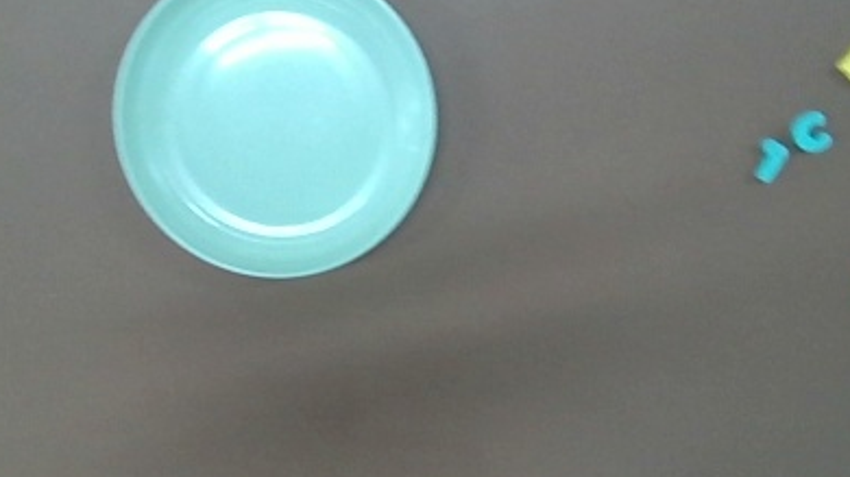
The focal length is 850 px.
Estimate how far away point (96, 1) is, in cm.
53.3
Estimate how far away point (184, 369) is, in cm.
57.7
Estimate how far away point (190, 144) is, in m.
0.543
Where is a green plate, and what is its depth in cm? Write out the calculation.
Position in the image: (273, 112)
Edges: (114, 117), (434, 117)
Size in pixels = 434 - 114 = 320 px
True size ≈ 19.9 cm
Distance from the camera = focal length × true size / size in pixels = 850 × 19.9 / 320 = 52.9 cm
